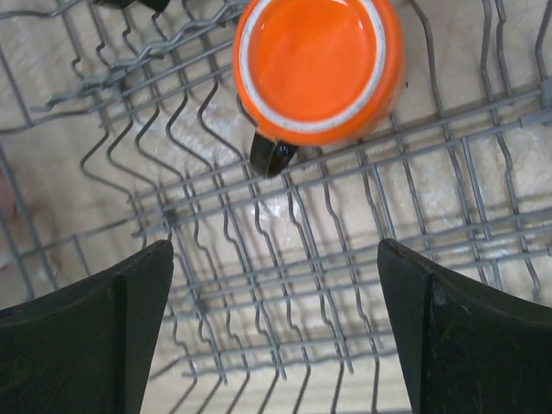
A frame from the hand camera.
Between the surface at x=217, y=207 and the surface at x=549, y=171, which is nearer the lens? the surface at x=549, y=171
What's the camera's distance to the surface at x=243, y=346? 0.325m
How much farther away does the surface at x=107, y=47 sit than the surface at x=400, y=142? 0.056m
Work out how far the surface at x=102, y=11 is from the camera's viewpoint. 0.295m
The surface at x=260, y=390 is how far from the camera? 0.335m
